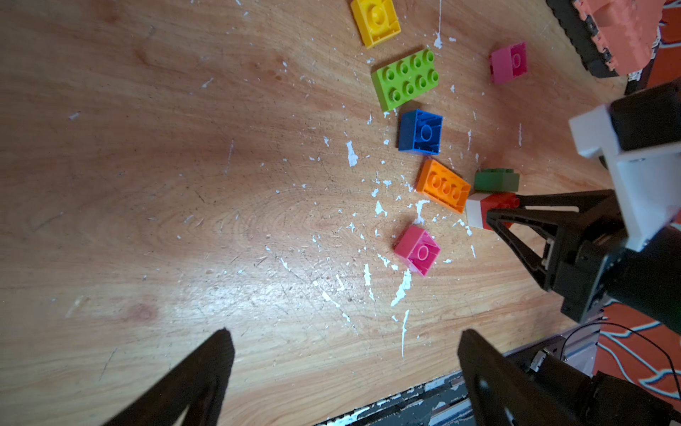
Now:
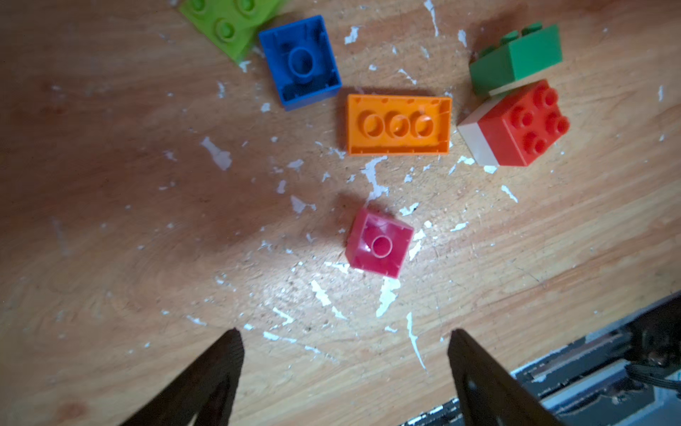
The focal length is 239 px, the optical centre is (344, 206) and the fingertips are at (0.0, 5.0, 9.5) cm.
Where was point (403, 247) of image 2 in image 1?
[431, 259]
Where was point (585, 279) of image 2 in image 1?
[491, 321]
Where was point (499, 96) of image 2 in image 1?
[488, 192]
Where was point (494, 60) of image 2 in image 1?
[493, 176]
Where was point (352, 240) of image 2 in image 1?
[406, 243]
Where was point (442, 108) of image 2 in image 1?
[465, 188]
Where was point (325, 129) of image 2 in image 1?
[408, 170]
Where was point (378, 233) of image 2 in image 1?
[422, 244]
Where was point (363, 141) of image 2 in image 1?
[428, 187]
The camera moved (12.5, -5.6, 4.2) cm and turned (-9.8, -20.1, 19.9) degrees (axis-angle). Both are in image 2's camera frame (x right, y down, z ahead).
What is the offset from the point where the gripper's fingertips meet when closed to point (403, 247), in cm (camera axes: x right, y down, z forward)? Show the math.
Same point in image 1: (431, 259)
Lens distortion: small
With the camera's turn undone = (431, 259) rotated by (9.8, 20.1, -19.9) degrees = (551, 169)
Shift in x = 551 - 403 = 148 px
Pixels from centre = 551 - 344 = 207 px
Depth = (focal length · move right - pixels from centre · move ahead) / shift = (239 · 12.5 - 207 · 4.2) / 148 = (2987.5 - 869.4) / 148 = 2118.1 / 148 = 14.3 cm
Right of the camera ≈ 3.5 cm
Down from the camera ≈ 2.3 cm
From the fingertips = (right, down, depth) - fingertips = (3.5, 2.3, 14.3) - (0.0, 5.0, 9.5) = (3.5, -2.7, 4.8) cm
Would closing now pinch that exact spot? no
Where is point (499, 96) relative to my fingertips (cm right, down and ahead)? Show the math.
Same point in image 1: (488, 192)
Lens distortion: small
With the camera's turn undone = (488, 192) rotated by (9.8, 20.1, -19.9) degrees = (622, 49)
Shift in x = 622 - 499 = 123 px
Pixels from centre = 622 - 344 = 278 px
Depth = (focal length · move right - pixels from centre · move ahead) / shift = (239 · 12.5 - 278 · 4.2) / 123 = (2987.5 - 1167.6) / 123 = 1819.9 / 123 = 14.8 cm
Right of the camera ≈ 9.6 cm
Down from the camera ≈ -6.3 cm
From the fingertips = (right, down, depth) - fingertips = (9.6, -6.3, 14.8) - (0.0, 5.0, 9.5) = (9.6, -11.3, 5.3) cm
Would closing now pinch that exact spot? no
